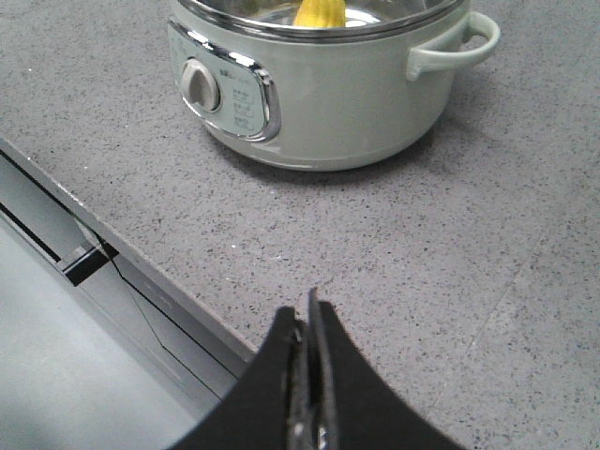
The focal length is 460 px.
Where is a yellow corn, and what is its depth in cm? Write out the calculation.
Pixel: (322, 18)
Edge pixels: (297, 14), (344, 14)
Size in pixels = 344 − 297 = 47 px
Physical size ≈ 4.2 cm
Depth = focal length × physical size ÷ size in pixels = 460 × 4.2 ÷ 47 = 41.1 cm
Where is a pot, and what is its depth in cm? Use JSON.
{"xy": [296, 97], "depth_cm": 32.1}
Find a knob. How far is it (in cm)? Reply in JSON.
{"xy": [199, 83], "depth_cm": 34.2}
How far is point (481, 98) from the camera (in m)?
0.468
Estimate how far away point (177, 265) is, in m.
0.346
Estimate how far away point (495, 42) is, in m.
0.309
